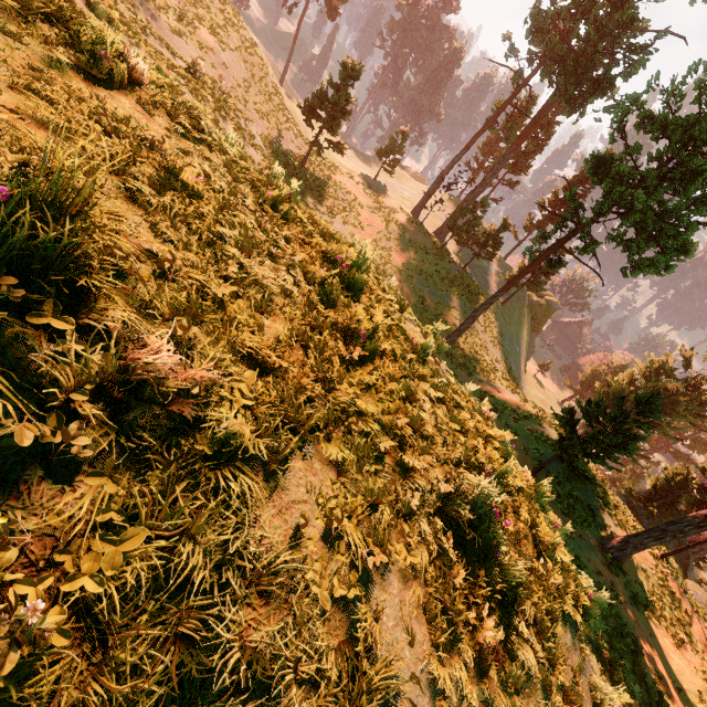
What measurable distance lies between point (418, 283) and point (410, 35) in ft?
247

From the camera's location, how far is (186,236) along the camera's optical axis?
246 cm

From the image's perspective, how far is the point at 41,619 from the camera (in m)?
0.92

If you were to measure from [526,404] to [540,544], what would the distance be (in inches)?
845

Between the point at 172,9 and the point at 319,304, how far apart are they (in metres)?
28.6

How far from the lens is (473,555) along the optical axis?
3.19m

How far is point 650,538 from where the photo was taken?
535 inches

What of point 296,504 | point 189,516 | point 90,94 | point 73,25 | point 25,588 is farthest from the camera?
point 73,25

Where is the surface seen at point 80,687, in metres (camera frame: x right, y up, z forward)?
(-0.81, -0.98, 1.04)

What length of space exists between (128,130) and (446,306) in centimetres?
2976

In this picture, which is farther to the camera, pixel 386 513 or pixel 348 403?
pixel 348 403

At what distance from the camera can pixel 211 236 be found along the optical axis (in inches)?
99.5

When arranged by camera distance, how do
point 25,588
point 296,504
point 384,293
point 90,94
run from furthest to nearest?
point 384,293 → point 90,94 → point 296,504 → point 25,588

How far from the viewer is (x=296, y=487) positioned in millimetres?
1927

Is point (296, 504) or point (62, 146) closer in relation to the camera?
point (296, 504)

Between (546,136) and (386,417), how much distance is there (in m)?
55.2

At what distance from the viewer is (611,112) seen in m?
24.8

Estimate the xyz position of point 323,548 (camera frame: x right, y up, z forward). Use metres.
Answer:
(-0.16, -1.04, 1.88)

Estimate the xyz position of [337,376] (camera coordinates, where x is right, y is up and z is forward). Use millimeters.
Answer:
(-125, -177, 2760)

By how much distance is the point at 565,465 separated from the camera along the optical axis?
1570 cm

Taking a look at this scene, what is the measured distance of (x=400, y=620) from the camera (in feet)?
7.16

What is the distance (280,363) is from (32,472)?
137 centimetres

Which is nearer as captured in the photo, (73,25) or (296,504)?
(296,504)
